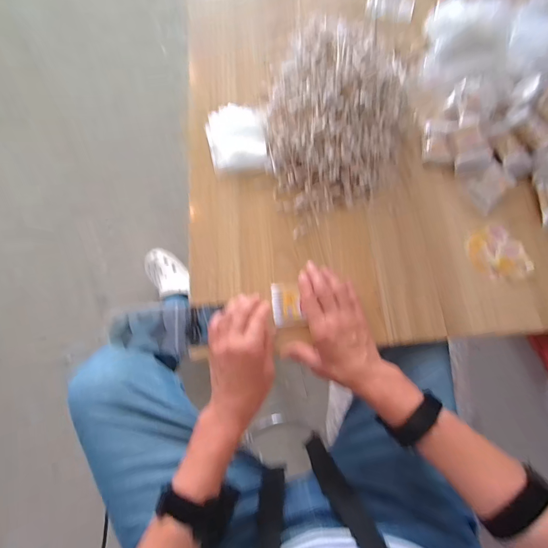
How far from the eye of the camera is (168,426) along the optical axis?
16.63 inches

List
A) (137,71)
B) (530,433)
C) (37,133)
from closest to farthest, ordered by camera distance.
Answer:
1. (530,433)
2. (37,133)
3. (137,71)

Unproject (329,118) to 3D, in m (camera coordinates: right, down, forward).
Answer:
(0.083, -0.232, 0.447)

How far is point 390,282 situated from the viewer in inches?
18.72

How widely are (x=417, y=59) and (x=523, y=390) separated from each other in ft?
3.243

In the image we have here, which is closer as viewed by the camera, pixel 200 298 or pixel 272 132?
pixel 200 298

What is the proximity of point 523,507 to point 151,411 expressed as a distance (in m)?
0.429

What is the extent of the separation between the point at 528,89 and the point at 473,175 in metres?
0.203

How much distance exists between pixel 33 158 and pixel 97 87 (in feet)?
1.222

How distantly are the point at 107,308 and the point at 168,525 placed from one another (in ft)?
2.624

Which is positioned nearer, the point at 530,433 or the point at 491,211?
the point at 491,211

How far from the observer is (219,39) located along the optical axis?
1.993ft

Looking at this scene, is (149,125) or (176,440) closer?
(176,440)

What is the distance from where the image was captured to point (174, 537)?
10.83 inches

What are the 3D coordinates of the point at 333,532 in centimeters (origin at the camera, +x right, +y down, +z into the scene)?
(6.3, 27.0, 31.3)

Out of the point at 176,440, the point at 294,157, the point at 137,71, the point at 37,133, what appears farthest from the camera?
the point at 137,71

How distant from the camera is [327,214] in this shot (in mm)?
498

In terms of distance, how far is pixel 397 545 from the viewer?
0.302 m

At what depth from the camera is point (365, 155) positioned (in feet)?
1.546

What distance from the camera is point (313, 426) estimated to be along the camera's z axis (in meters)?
0.875

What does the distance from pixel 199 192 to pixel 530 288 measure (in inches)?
21.90

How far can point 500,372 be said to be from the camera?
0.944 m

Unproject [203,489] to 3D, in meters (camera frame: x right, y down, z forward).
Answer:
(-0.069, 0.212, 0.295)
